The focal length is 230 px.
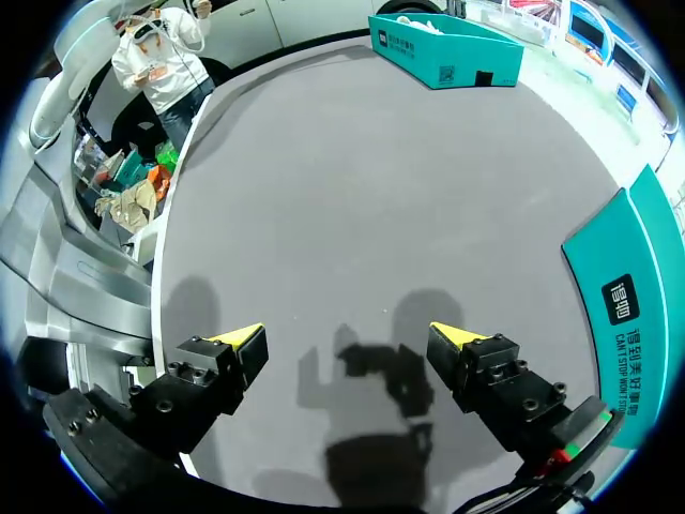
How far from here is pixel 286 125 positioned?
0.40 metres

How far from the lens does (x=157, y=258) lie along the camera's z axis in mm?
331

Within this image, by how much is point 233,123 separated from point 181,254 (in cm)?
35.5

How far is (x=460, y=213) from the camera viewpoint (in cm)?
25.6

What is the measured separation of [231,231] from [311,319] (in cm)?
18.3

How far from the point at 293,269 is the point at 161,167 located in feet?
6.80

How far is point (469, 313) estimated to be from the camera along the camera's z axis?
20.8 cm

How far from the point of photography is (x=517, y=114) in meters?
0.32

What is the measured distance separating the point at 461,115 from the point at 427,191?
215mm

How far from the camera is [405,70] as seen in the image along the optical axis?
17.41 inches

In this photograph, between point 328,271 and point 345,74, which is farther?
point 345,74

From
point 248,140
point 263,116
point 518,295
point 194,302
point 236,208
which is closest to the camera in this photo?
point 518,295

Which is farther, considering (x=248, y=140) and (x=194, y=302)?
(x=248, y=140)

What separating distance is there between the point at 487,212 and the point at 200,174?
529 mm

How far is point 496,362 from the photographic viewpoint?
6.4 cm

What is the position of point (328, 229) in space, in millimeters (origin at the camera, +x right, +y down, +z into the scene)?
(-24, -21, 279)

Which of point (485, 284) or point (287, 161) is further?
point (287, 161)

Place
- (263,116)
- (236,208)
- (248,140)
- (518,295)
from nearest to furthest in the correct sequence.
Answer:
1. (518,295)
2. (236,208)
3. (248,140)
4. (263,116)

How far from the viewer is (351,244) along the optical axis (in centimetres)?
26.5

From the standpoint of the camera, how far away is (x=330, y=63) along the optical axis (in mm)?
528

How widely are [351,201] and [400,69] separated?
0.46 meters

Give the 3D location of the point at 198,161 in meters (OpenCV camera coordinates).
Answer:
(-0.352, -0.202, 0.425)

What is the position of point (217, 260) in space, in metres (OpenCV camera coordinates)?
(-0.189, 0.020, 0.292)
